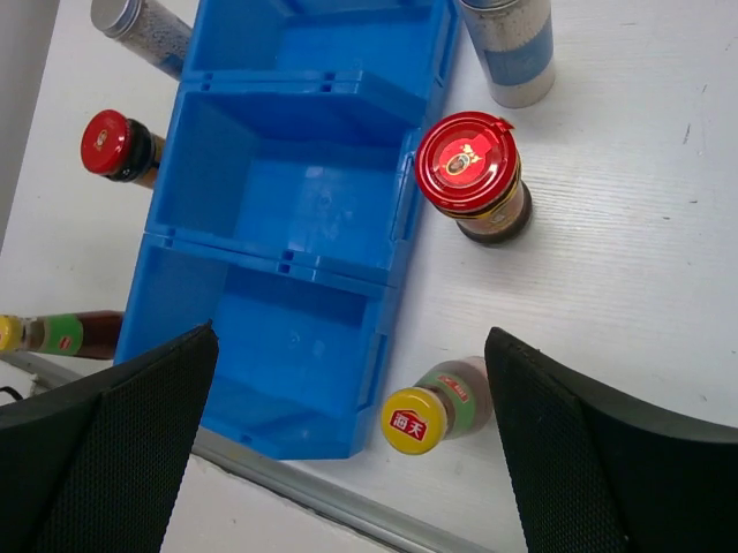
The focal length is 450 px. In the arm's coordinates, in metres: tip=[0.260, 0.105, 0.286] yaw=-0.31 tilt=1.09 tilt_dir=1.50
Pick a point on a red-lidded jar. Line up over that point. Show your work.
Red-lidded jar: at (467, 167)
Spot straight below the gripper: (492, 344)
Error right in the picture ≈ 0.010 m (as if seen from straight overhead; perspective puts the point's pixel left of the landing spot)
Error up in the picture ≈ 0.109 m
Picture right, in the arm's axes = (cos(yaw), sin(yaw)) = (cos(-0.31), sin(-0.31)) = (0.952, -0.305)
Picture up, in the arm's axes = (-sin(yaw), cos(yaw)) = (0.305, 0.952)
Move = error right · picture right + error up · picture up = 0.010 · (0.952, -0.305) + 0.109 · (0.305, 0.952) = (0.043, 0.101) m
New position = tip + move = (0.260, 0.105) + (0.043, 0.101) = (0.303, 0.206) m
Length of the move = √(0.043² + 0.101²) = 0.110 m
Already lined up (within 0.02 m)? 0.110 ≥ 0.02, so no
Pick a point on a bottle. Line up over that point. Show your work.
Bottle: at (73, 334)
Spot straight below the gripper: (492, 344)
Error right in the picture ≈ -0.373 m
Error up in the picture ≈ 0.008 m
Picture right, in the arm's axes = (cos(yaw), sin(yaw)) = (cos(-0.31), sin(-0.31)) = (0.952, -0.305)
Picture up, in the arm's axes = (-sin(yaw), cos(yaw)) = (0.305, 0.952)
Move = error right · picture right + error up · picture up = -0.373 · (0.952, -0.305) + 0.008 · (0.305, 0.952) = (-0.353, 0.121) m
New position = tip + move = (0.260, 0.105) + (-0.353, 0.121) = (-0.093, 0.226) m
Length of the move = √((-0.353)² + 0.121²) = 0.373 m
Already lined up (within 0.02 m)? 0.373 ≥ 0.02, so no
